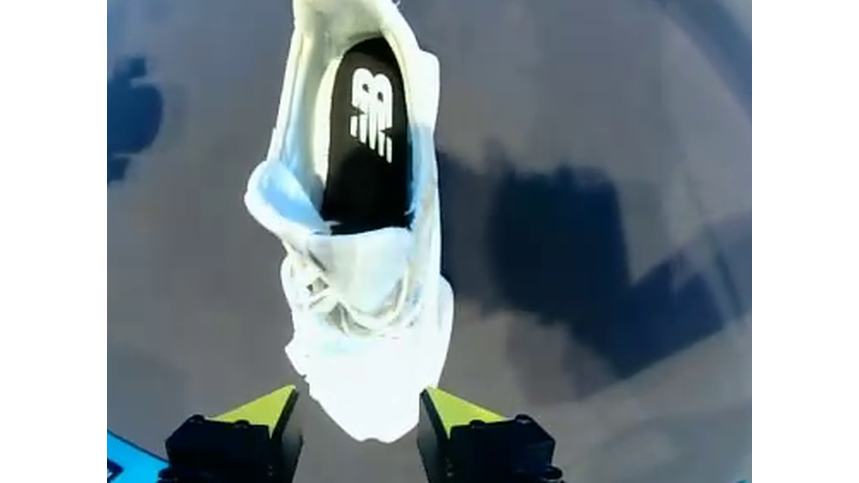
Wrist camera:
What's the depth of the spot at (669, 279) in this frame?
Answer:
26.4 cm.
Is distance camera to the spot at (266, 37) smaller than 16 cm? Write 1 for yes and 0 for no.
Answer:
0
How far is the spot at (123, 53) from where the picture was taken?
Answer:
24.1 cm.
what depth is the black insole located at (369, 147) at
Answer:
21.6 cm.
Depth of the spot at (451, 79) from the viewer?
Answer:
25.1 cm.
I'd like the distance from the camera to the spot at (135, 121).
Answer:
24.8 cm.
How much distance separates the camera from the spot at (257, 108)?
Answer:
25.1 cm.
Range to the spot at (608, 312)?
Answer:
26.6 cm.
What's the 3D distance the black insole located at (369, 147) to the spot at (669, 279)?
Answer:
26.7 cm.
